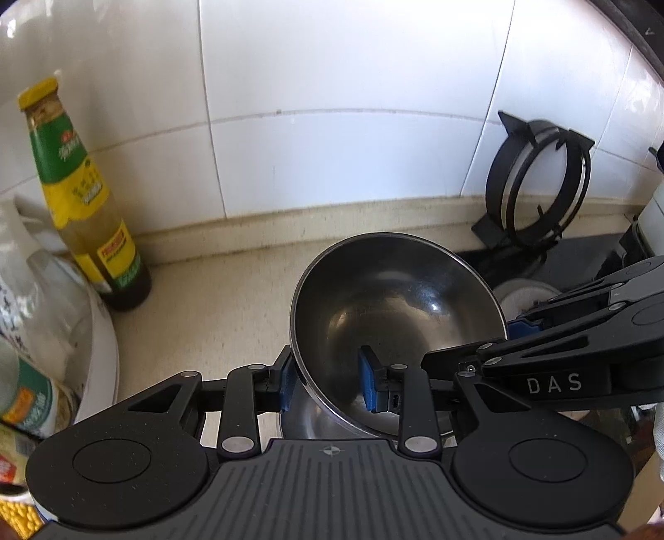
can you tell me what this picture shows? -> it shows black grippers working with a metal bowl on a kitchen counter, with a green and yellow labelled bottle and a black ring-shaped stand by the white tiled wall.
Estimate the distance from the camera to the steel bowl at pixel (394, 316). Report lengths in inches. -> Approx. 6.8 inches
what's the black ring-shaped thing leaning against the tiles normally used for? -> it looks like a stove wok ring, which is normally used to hold a round-bottomed pan steady over a burner.
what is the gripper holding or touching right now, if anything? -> the gripper has the rim of a shiny metal bowl between its fingers.
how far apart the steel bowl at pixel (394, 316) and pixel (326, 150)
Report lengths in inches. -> Approx. 8.6 inches
